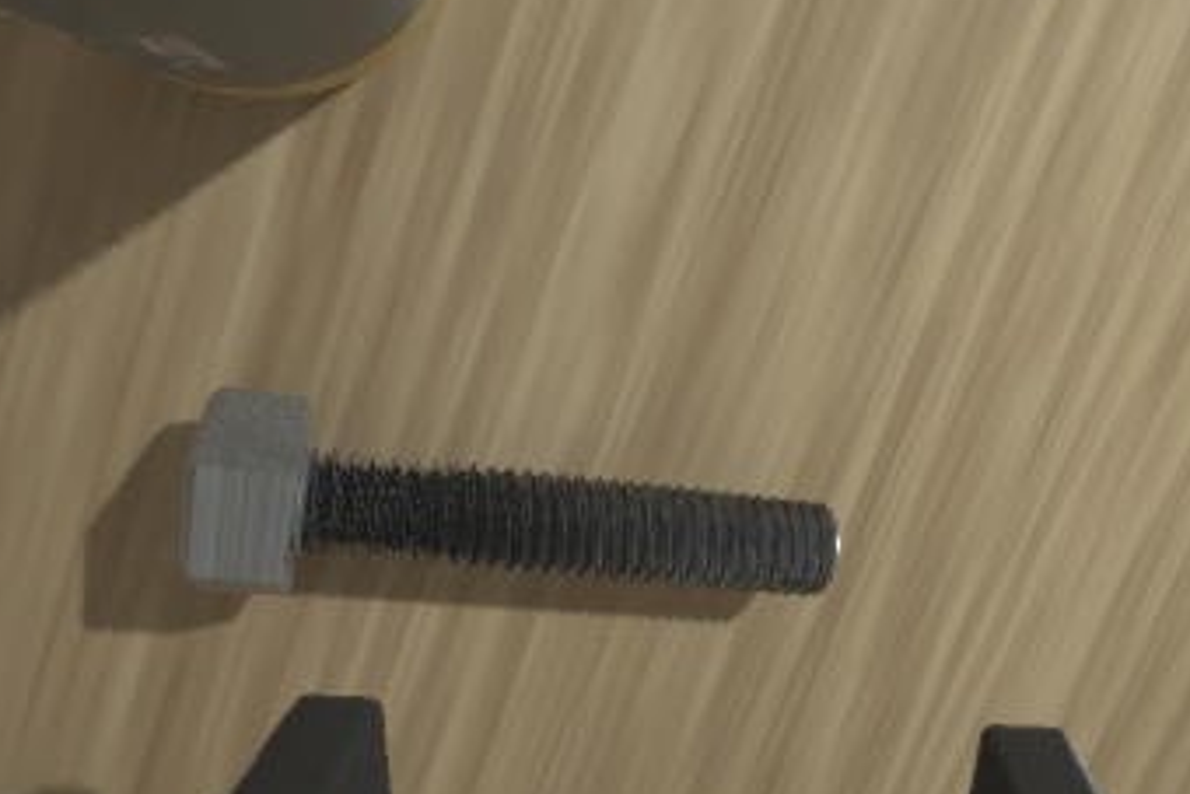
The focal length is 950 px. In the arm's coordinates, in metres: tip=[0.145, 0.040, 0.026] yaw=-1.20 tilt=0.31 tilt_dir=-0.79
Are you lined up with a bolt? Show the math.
Bolt: at (467, 515)
Where the gripper would land: (586, 554)
Gap right in the picture ≈ -0.020 m
Gap up in the picture ≈ 0.013 m
Picture right, in the arm's axes = (cos(yaw), sin(yaw)) = (cos(-1.20), sin(-1.20)) = (0.362, -0.932)
Picture up, in the arm's axes = (-sin(yaw), cos(yaw)) = (0.932, 0.362)
Move = gap right * picture right + gap up * picture up = -0.020 * (0.362, -0.932) + 0.013 * (0.932, 0.362) = (0.005, 0.023) m
New position = tip + move = (0.145, 0.040) + (0.005, 0.023) = (0.150, 0.063) m
Distance to move = sqrt(0.005^2 + 0.023^2) = 0.024 m
Lined up (within 0.02 m)? 0.024 >= 0.02, so no
